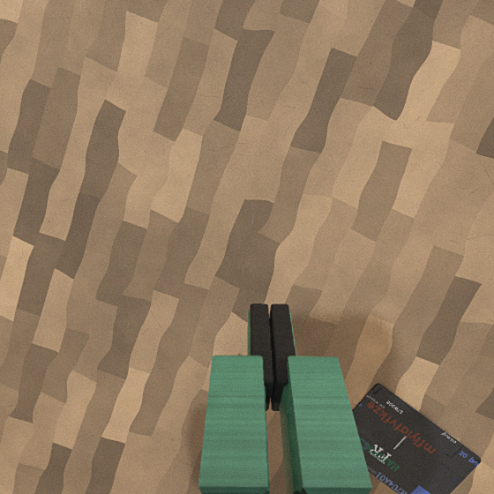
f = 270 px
**Question:** Would point column 331, row 41 remain out ahead of the end effector after it moves 4 inches forward? Return a boolean.
**Answer:** True

**Question:** Is the card to your left, gripper-wise? Return a boolean.
**Answer:** False

**Question:** Are the gripper fingertips closer than 3.5 inches to point column 27, row 350? Return a boolean.
**Answer:** False

**Question:** Is point column 410, row 403 positioned less than 10 inches from the arm's fingertips? Return a boolean.
**Answer:** True

**Question:** Do I correct left or right to get aligned with point column 331, row 41? Tell me briefly.
**Answer:** Right, I think.

**Question:** Depth to the card, please. Roughly is fine. Answer in a sentence.
**Answer:** It's about 7 inches away.

